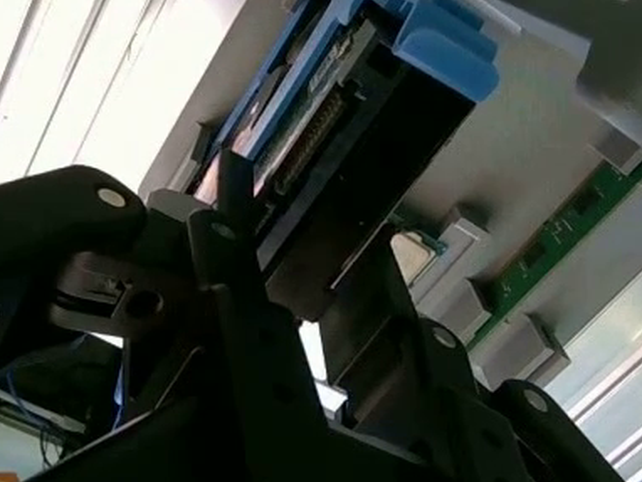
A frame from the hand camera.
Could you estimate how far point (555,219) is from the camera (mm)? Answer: The depth is 293 mm.
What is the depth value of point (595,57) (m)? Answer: Close to 0.137 m.
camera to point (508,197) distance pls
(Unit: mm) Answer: The depth is 290 mm.
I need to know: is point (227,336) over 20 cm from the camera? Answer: No
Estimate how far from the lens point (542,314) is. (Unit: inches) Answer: Somewhere near 12.6 in.
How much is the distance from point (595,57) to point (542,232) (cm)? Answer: About 16.7 cm, straight-line.
